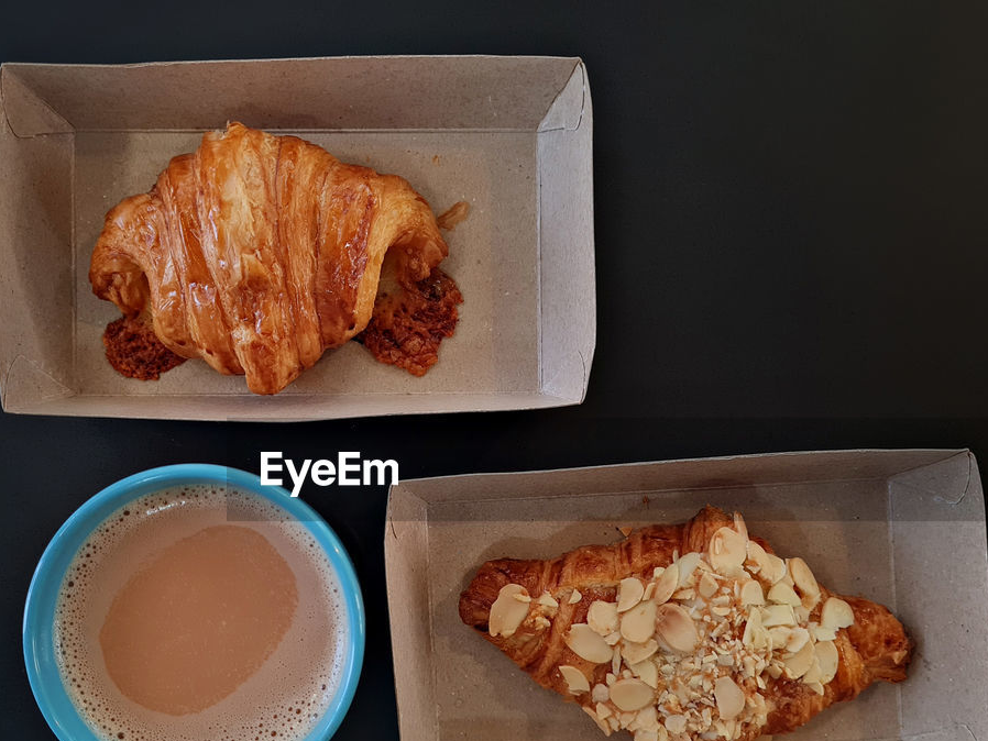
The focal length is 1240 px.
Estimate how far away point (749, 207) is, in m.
0.41
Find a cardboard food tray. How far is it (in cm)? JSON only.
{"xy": [781, 505], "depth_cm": 41.1}
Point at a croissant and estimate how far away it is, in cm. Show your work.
Position in the image: (685, 633)
Endpoints: (458, 605), (906, 663)
Span in pixels = √((906 − 458)² + (663 − 605)²) = 452 px
Physical span ≈ 14.0 cm
Depth = focal length × physical span / span in pixels = 1240 × 14.0 / 452 = 38.4 cm
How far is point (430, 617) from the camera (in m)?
0.41
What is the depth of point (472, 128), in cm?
41.1
